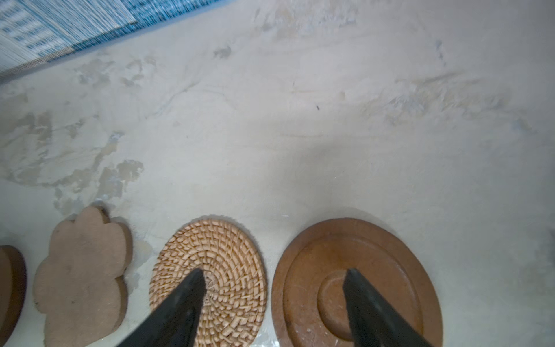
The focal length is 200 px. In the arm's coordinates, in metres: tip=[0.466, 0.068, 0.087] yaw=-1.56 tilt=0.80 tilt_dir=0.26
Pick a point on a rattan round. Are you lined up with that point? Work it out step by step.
Rattan round: at (228, 249)
Spot straight below the gripper: (291, 265)
Gap right in the picture ≈ -0.053 m
Gap up in the picture ≈ 0.011 m
Picture right, in the arm's axes = (cos(yaw), sin(yaw)) = (cos(-1.56), sin(-1.56)) = (0.011, -1.000)
Picture up, in the arm's axes = (-sin(yaw), cos(yaw)) = (1.000, 0.011)
Move = gap right × picture right + gap up × picture up = -0.053 × (0.011, -1.000) + 0.011 × (1.000, 0.011) = (0.010, 0.053) m
New position = tip + move = (0.466, 0.068) + (0.010, 0.053) = (0.476, 0.121) m
Distance to move = √(0.010² + 0.053²) = 0.054 m
Lined up (within 0.02 m)? 0.054 ≥ 0.02, so no
